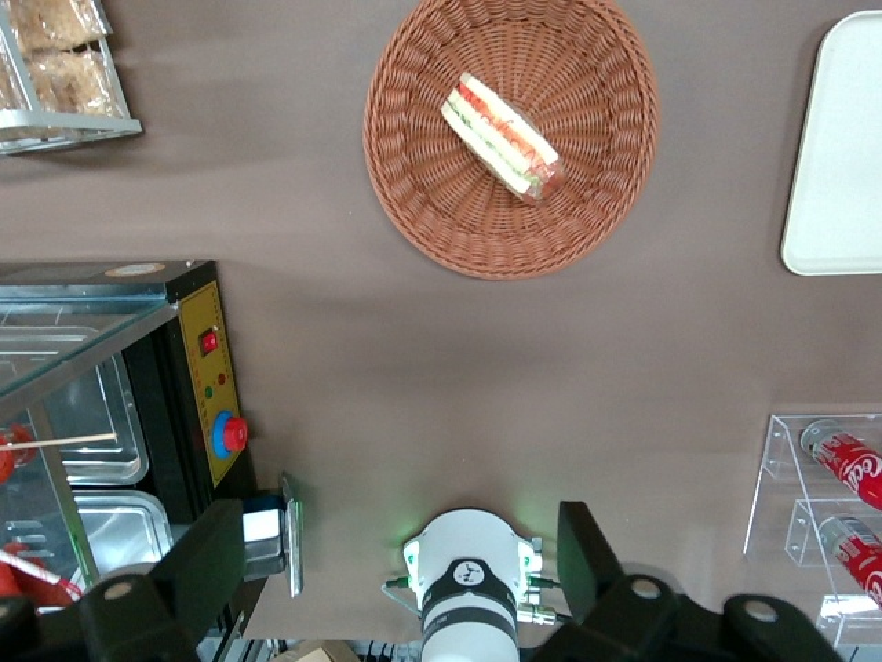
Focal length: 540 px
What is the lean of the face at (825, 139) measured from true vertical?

89°

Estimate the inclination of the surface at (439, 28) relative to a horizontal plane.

58°

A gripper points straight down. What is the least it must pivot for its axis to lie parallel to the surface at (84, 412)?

86°

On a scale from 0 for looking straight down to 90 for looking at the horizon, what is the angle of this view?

20°

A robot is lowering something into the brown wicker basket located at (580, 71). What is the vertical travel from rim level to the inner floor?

1.8in

